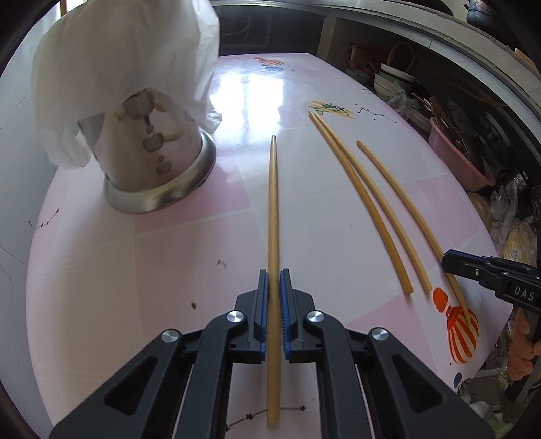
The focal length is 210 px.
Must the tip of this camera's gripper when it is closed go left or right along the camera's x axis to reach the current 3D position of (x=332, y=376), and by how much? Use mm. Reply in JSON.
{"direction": "right", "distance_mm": 19}

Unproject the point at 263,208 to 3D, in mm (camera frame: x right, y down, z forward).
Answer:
(-6, -15, 160)

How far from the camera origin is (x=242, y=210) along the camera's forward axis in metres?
0.16

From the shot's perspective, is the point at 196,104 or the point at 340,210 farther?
the point at 340,210

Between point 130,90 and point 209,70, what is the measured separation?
6.3cm

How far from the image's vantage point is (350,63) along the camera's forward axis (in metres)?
0.71

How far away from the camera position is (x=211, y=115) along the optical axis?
15.6cm

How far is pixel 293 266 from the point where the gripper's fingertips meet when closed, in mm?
19

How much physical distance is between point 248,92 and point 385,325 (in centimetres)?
33.2

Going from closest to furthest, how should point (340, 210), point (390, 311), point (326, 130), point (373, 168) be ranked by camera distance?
point (390, 311), point (340, 210), point (373, 168), point (326, 130)

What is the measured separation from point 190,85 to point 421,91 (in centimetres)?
102.1

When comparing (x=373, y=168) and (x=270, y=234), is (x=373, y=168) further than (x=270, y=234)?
Yes

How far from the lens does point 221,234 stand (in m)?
0.14

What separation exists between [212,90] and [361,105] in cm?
24.9

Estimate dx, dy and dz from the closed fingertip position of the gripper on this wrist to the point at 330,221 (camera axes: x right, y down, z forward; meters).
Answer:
(0.047, -0.040, 0.030)

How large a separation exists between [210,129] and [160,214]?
76 millimetres

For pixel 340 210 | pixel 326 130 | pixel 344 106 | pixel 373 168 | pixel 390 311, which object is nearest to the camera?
pixel 390 311

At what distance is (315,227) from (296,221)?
16 millimetres

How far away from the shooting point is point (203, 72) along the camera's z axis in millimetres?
97

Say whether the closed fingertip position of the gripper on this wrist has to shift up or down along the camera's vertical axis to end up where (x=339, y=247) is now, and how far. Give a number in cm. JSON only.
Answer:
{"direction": "up", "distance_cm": 2.0}

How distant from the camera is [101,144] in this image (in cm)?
9.7

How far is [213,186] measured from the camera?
0.17 metres

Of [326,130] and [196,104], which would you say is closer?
[196,104]

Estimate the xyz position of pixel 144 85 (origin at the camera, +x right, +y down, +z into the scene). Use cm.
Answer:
(-5.9, -6.6, 6.7)

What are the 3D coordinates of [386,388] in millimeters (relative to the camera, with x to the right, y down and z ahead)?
(34, 48, 40)

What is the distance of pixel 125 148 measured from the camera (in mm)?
105

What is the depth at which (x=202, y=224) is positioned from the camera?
0.15m
